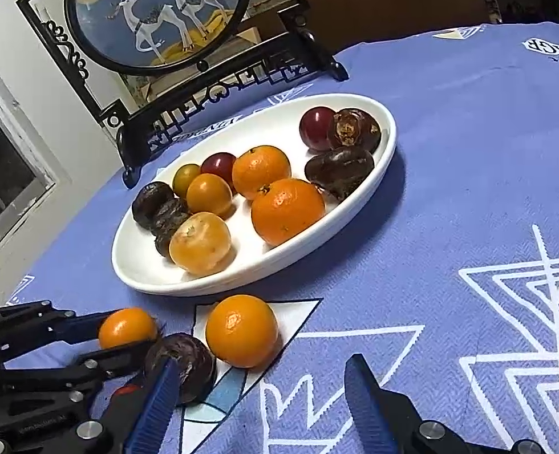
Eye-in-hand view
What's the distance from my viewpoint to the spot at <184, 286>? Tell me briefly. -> Looks like 19.2 cm.
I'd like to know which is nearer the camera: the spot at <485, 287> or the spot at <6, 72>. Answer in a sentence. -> I'd say the spot at <485, 287>.
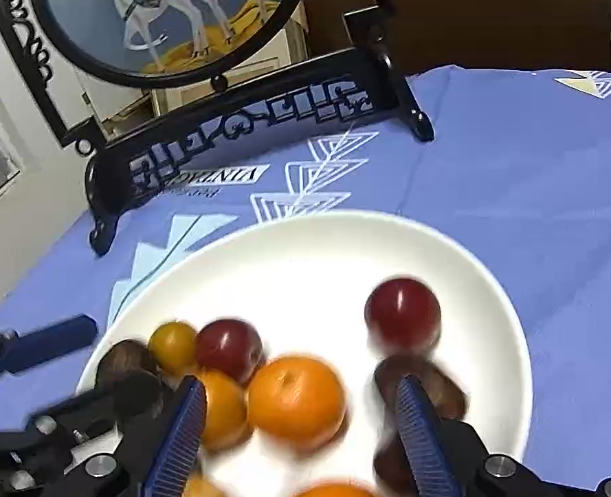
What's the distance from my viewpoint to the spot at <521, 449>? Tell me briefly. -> Looks like 13.3 cm.
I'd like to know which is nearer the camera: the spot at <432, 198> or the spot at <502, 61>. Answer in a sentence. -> I'd say the spot at <432, 198>.
